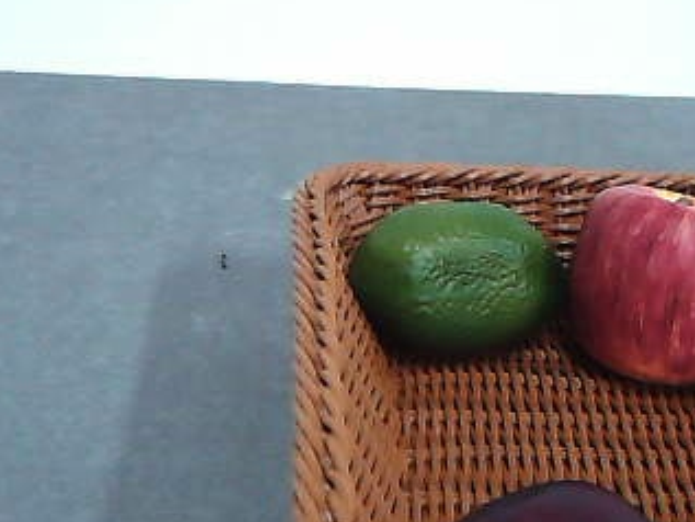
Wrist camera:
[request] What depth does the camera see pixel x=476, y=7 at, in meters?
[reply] 0.718 meters.
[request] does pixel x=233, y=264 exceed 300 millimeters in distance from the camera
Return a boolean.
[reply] True
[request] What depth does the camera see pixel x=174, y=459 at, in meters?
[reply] 0.341 meters.
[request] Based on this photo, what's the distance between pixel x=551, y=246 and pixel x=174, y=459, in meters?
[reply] 0.161 meters.
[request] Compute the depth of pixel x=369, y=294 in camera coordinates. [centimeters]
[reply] 36.1 centimeters.
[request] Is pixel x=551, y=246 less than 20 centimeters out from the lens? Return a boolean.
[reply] False
